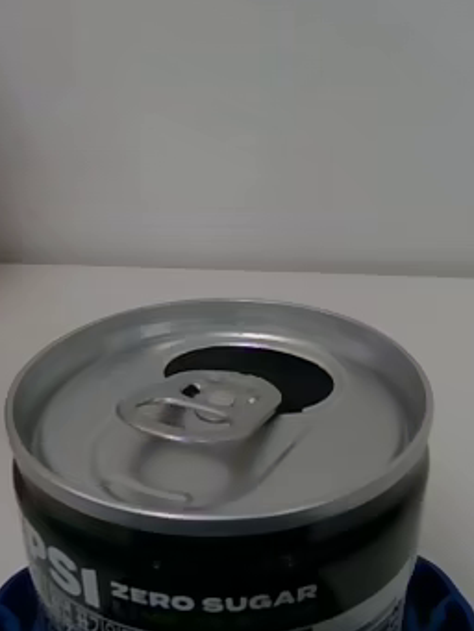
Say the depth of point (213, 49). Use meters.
0.257 meters.
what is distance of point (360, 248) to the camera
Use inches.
I'd estimate 11.8 inches.
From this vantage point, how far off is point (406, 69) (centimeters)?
I'd estimate 25.5 centimeters.
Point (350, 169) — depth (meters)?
The depth is 0.279 meters.
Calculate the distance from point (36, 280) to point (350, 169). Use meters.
About 0.136 meters apart.
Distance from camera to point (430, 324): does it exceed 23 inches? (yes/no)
no
